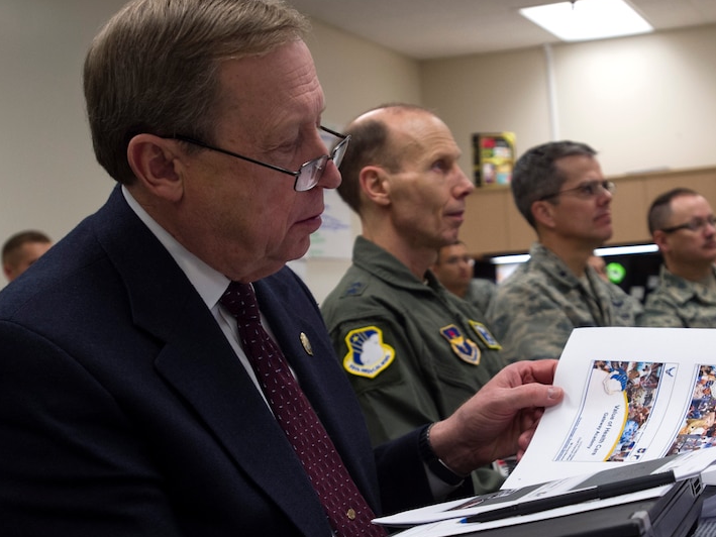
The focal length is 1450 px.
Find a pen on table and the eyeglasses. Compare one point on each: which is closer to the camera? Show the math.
Pen on table: pixel (577, 497), depth ≈ 101.8 cm
Eyeglasses: pixel (303, 172), depth ≈ 121.4 cm
Depths: 101.8 < 121.4
Answer: pen on table
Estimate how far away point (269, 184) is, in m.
1.200
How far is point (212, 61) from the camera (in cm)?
116.8
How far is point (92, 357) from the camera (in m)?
1.076
